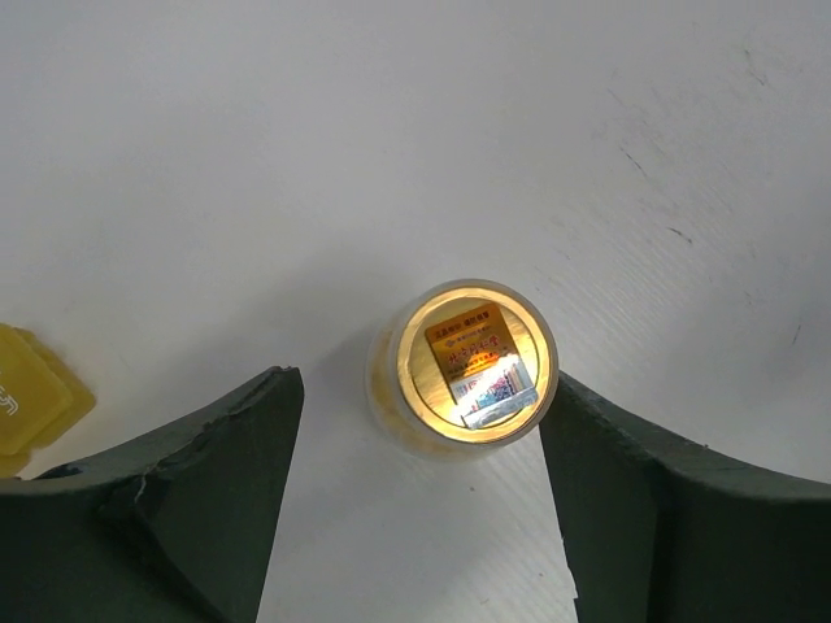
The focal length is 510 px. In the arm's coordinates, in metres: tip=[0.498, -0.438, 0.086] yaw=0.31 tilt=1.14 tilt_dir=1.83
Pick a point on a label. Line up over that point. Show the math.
Label: at (483, 369)
Where the gripper would land: (416, 378)
Gap right in the picture ≈ 0.010 m
Gap up in the picture ≈ -0.003 m
Picture right, in the arm's axes = (cos(yaw), sin(yaw)) = (cos(0.31), sin(0.31)) = (0.952, 0.305)
Picture up, in the arm's axes = (-sin(yaw), cos(yaw)) = (-0.305, 0.952)
Move = gap right × picture right + gap up × picture up = 0.010 × (0.952, 0.305) + (-0.003) × (-0.305, 0.952) = (0.010, 0.000) m
Goal = tip + move = (0.498, -0.438) + (0.010, 0.000) = (0.508, -0.438) m
Length of the move = √(0.010² + 0.000²) = 0.010 m
Lined up already (within 0.02 m)? 0.010 < 0.02, so yes
